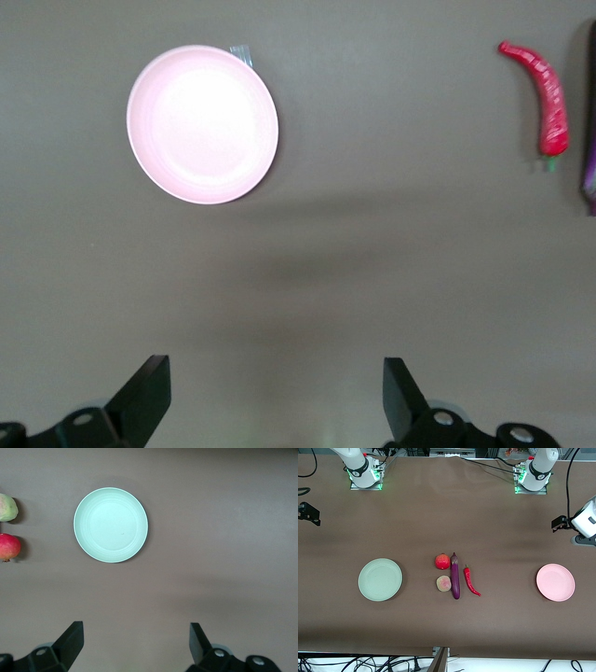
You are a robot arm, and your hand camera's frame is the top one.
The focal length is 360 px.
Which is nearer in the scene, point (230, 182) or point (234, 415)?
point (230, 182)

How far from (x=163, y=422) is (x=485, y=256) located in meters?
0.600

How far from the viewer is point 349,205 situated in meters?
0.508

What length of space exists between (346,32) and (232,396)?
22.70 inches

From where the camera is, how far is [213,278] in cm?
54.7

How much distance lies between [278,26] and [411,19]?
16.6 cm

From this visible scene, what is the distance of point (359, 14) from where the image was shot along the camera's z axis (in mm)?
441

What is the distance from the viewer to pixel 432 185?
0.496 metres

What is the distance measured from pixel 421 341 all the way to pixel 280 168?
0.343 m

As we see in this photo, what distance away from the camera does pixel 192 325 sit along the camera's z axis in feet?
1.871

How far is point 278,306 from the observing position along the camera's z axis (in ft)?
1.823

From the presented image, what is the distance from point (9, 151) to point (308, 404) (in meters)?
0.594

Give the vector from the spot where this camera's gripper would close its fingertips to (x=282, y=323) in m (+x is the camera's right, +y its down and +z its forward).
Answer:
(-0.018, 0.086, 0.399)

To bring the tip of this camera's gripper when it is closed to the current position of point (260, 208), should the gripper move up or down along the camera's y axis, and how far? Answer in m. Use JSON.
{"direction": "up", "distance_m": 0.090}

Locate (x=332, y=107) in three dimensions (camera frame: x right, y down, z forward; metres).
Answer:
(0.042, -0.157, 0.473)

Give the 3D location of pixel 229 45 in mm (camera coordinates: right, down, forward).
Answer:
(-91, -231, 456)

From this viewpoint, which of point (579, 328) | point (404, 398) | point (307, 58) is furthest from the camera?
point (579, 328)

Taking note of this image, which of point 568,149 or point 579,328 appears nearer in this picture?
point 568,149

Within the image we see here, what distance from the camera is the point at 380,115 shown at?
0.474m

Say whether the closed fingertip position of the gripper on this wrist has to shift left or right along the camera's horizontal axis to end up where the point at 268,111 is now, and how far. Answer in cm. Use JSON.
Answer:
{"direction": "left", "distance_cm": 3.1}

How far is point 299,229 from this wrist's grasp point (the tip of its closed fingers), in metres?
0.361

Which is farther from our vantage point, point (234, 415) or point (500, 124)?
point (234, 415)

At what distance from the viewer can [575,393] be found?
581mm

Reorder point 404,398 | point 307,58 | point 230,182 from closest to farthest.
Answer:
point 404,398 → point 307,58 → point 230,182

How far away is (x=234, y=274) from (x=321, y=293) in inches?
5.32

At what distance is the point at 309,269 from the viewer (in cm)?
53.7

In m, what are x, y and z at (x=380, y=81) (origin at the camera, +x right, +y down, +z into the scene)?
(0.102, -0.188, 0.462)
